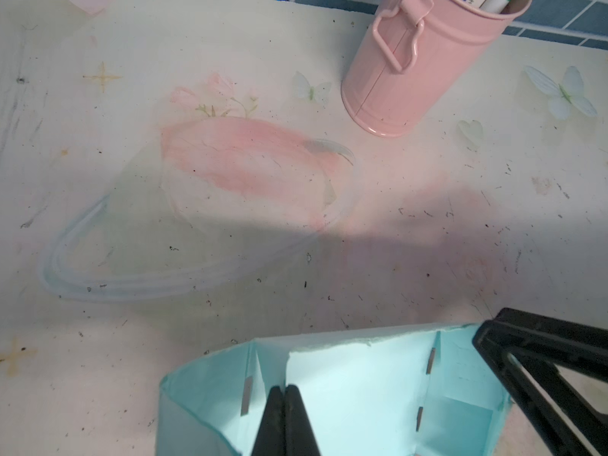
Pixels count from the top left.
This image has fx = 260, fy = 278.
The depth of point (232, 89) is 26 centimetres.
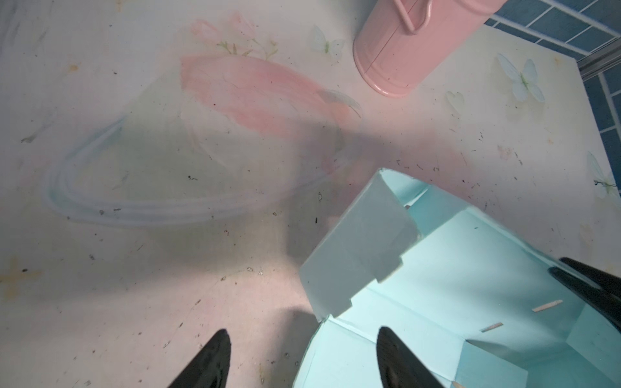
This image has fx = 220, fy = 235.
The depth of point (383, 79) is 25 centimetres.
